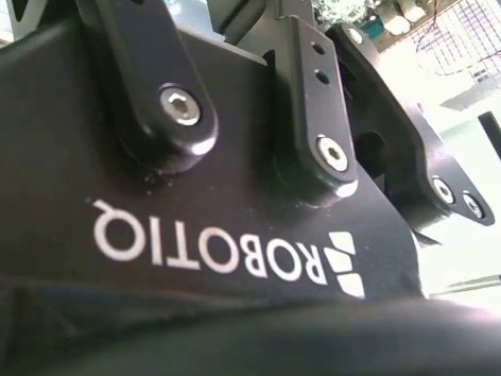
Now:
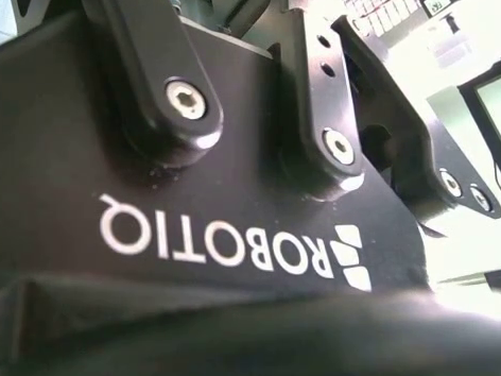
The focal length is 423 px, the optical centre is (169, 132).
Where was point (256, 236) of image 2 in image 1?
moved
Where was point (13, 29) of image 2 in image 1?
hidden
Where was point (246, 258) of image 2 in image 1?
moved
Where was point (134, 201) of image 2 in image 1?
moved
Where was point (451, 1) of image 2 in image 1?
out of view
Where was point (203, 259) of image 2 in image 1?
moved
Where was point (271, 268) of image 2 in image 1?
moved
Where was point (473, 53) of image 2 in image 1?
out of view
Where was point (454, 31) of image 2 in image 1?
out of view
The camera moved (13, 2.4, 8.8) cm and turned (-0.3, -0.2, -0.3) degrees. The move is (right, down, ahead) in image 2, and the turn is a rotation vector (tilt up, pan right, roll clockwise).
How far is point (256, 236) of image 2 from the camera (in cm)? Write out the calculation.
In image 1: it moved, so can't triangulate
Depth by eye ≈ 8.3 cm
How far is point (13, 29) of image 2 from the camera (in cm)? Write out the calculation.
In image 1: hidden, so can't triangulate
Depth by eye ≈ 27.7 cm
